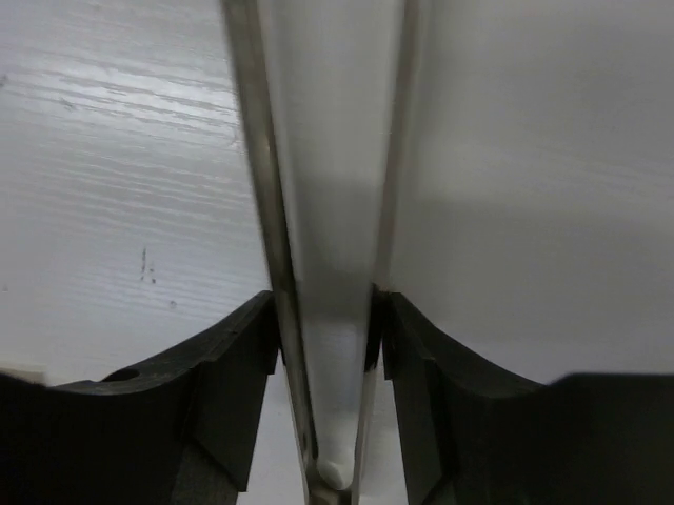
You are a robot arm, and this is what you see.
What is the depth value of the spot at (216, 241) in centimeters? 14.5 centimetres, roughly.
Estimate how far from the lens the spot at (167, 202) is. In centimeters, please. I'd estimate 14.1 centimetres.
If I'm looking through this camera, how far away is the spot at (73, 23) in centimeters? Roughly 12.4 centimetres from the viewpoint.
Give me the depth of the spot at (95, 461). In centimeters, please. 5.1 centimetres.
